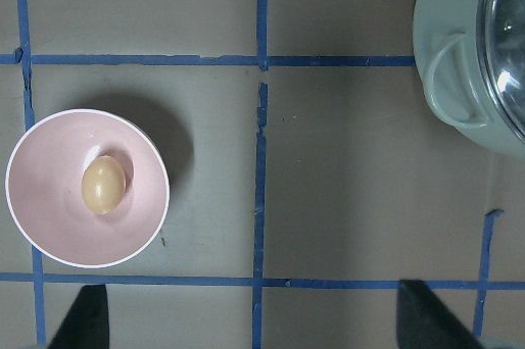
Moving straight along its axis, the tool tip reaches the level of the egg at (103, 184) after 29.5 centimetres.
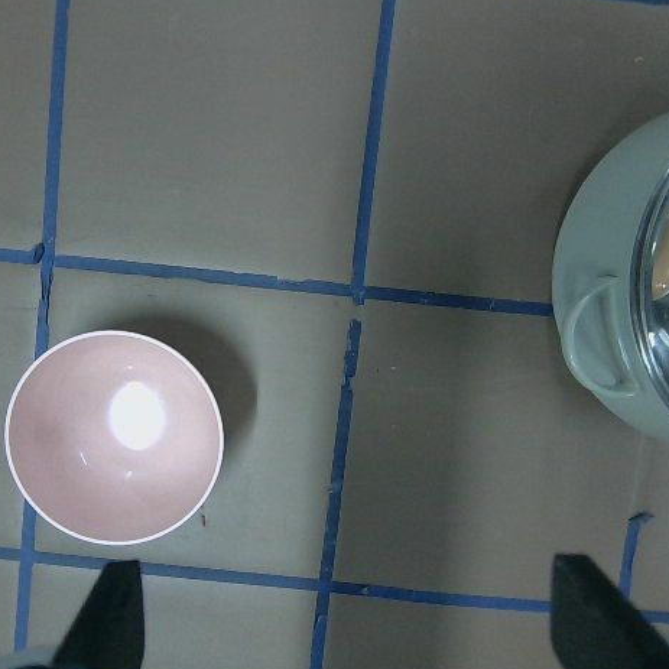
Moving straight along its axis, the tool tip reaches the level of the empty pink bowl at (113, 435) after 35.2 centimetres.
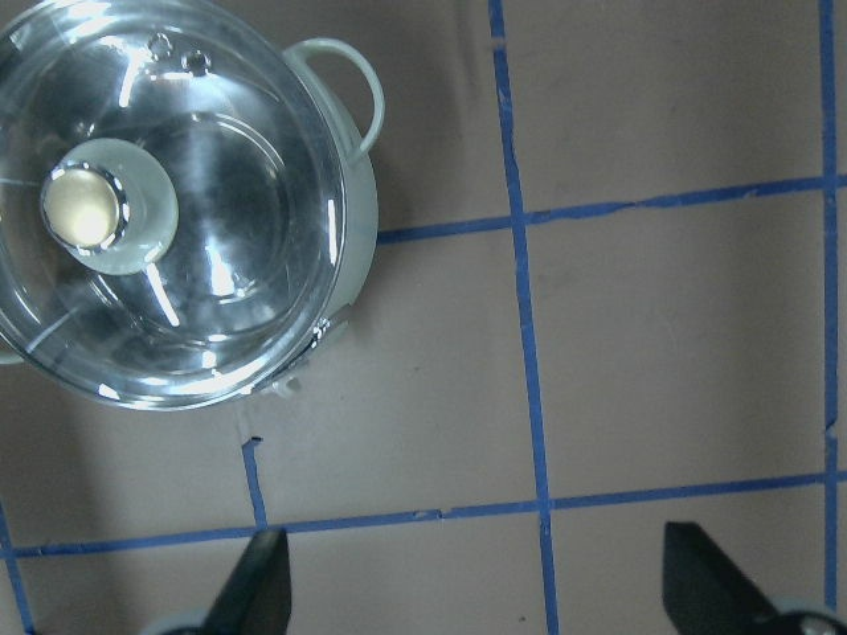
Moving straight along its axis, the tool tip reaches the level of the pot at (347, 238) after 21.3 centimetres.
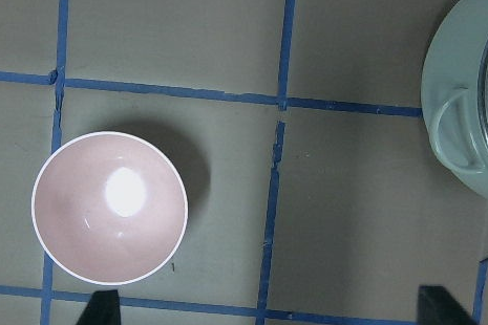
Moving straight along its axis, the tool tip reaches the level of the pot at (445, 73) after 29.2 centimetres.
